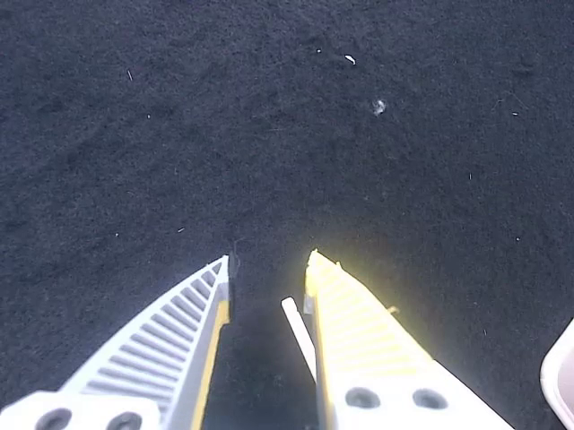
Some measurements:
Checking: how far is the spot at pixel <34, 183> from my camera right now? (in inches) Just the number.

6.7

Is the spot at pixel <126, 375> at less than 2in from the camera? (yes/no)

no

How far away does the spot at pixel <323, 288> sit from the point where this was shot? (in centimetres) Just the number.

12.0

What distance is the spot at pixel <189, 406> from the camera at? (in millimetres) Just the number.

86

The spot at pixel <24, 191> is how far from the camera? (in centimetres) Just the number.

16.9

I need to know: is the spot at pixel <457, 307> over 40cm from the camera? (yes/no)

no

